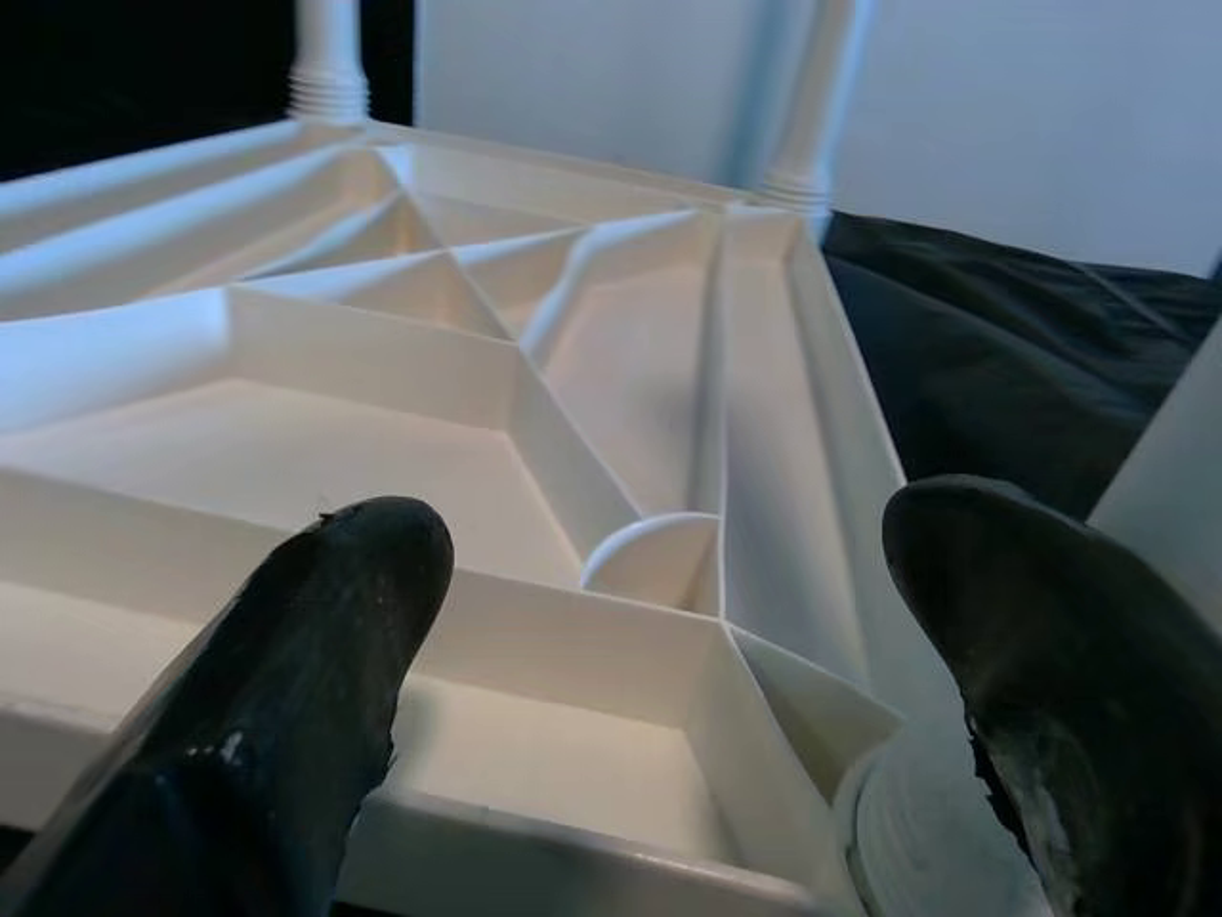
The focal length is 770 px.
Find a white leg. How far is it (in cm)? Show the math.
Pixel: (329, 86)
Edge pixels: (294, 63), (359, 63)
Size in pixels = 359 - 294 = 65 px
Real size ≈ 3.9 cm
Distance from the camera = focal length · real size / size in pixels = 770 · 3.9 / 65 = 46.2 cm
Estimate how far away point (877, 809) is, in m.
0.103
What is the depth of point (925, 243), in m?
0.520
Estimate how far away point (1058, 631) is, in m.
0.071
